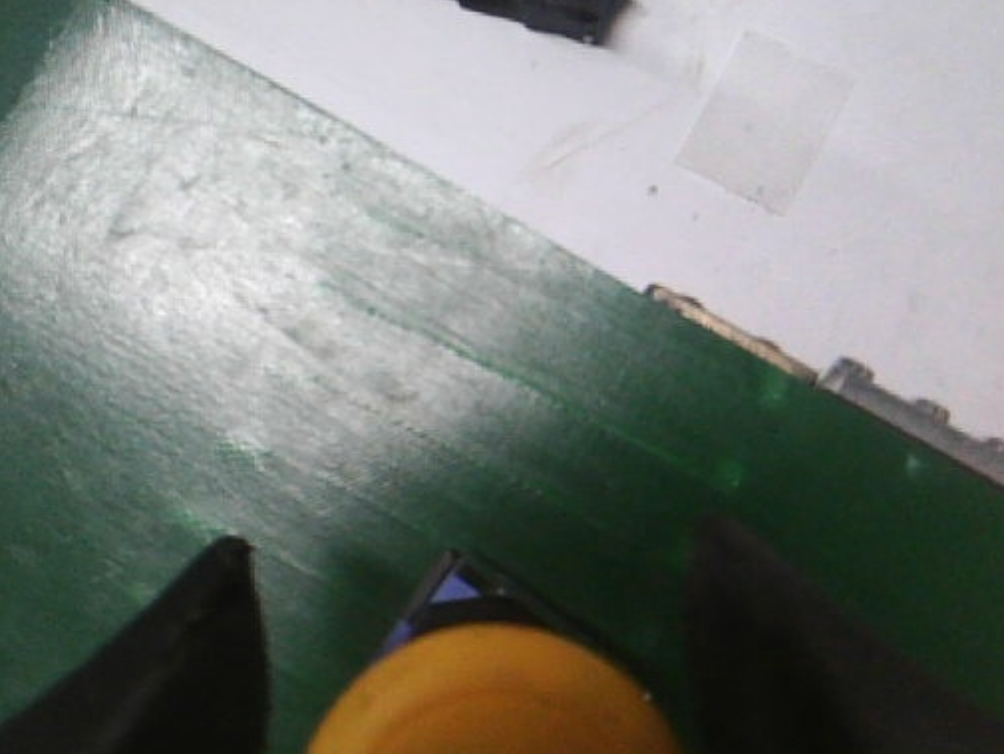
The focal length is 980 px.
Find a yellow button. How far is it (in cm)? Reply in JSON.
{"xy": [486, 729], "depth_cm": 10.1}
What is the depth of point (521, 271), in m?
0.169
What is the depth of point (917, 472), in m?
0.163
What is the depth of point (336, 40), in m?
0.253
